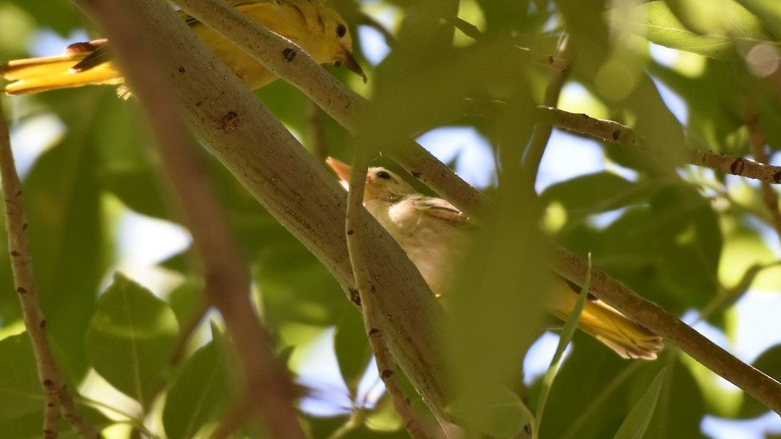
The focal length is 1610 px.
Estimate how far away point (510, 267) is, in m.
0.425
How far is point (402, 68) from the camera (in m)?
0.435
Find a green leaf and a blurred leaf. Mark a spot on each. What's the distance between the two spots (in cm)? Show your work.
Green leaf: pixel (689, 39), depth ≈ 53.5 cm
Blurred leaf: pixel (495, 316), depth ≈ 41.7 cm
Difference across the image ≈ 11.4 cm
Depth difference = 53.5 - 41.7 = 11.8 cm
Straight-line distance = √(difference across the image² + depth difference²) = √(11.4² + 11.8²) = 16.4 cm
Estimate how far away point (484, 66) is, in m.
0.439
